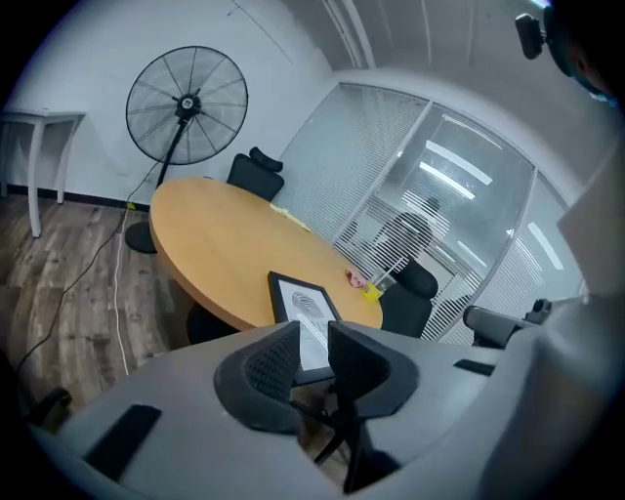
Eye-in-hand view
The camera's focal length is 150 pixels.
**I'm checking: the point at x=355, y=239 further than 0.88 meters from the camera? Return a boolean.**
true

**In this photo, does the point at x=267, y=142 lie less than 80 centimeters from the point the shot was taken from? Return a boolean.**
false

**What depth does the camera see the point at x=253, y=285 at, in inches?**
about 9.7 inches

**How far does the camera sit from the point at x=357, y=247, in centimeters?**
about 110.4 centimeters

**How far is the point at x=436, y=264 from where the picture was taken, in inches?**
about 33.3 inches

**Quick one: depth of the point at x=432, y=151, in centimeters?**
about 84.8 centimeters

